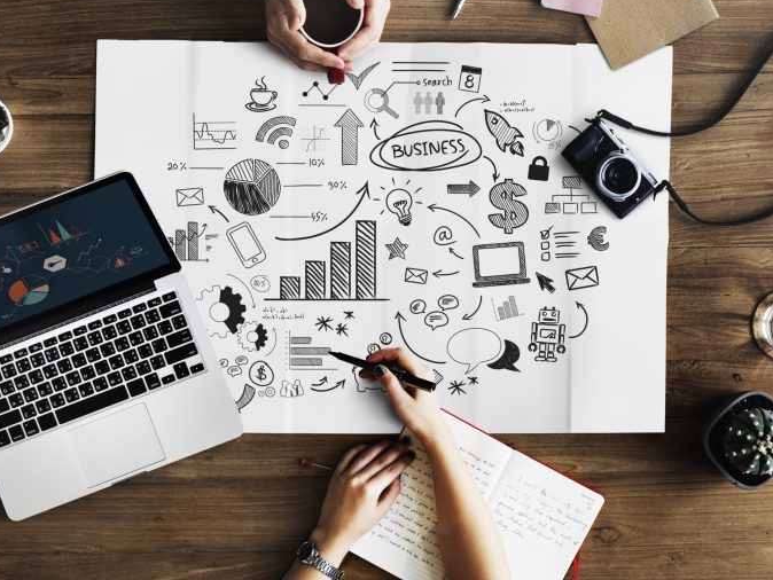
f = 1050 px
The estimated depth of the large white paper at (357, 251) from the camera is 130.0 cm.
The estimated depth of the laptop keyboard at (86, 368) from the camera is 128.3 cm.
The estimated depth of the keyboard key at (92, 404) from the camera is 127.9 cm.
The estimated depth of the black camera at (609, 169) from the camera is 128.8 cm.
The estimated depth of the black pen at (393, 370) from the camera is 126.5 cm.
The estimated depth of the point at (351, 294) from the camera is 130.0 cm.
